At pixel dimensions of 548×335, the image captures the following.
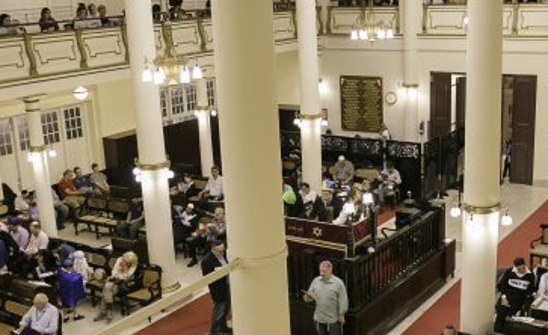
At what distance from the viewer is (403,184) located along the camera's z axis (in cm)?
2038

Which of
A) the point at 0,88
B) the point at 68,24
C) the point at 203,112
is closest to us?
the point at 0,88

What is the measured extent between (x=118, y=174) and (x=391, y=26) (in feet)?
29.0

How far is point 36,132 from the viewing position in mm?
17439

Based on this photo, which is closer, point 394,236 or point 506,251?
point 394,236

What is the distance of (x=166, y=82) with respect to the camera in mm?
12590

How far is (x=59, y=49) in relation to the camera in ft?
50.6

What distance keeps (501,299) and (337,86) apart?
43.9 ft

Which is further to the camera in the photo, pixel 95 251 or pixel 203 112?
pixel 203 112

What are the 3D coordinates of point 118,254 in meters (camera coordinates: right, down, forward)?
(-3.03, 1.70, 15.05)

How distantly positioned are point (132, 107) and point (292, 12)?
578cm

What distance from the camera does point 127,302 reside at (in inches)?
545

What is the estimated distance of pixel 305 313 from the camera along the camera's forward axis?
40.6ft

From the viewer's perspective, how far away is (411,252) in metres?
13.6

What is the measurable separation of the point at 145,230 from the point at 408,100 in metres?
9.94

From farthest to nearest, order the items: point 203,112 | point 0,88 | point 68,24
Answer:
point 203,112, point 68,24, point 0,88

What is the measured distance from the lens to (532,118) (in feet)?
69.0

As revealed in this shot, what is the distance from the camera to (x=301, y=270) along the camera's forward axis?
1275 centimetres

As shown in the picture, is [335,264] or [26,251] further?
[26,251]

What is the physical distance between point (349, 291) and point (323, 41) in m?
13.0

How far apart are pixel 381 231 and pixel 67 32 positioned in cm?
740

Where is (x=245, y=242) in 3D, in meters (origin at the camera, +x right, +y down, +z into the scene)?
(-0.23, 0.62, 6.30)

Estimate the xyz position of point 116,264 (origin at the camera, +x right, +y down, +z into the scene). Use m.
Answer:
(-2.85, 1.78, 13.98)
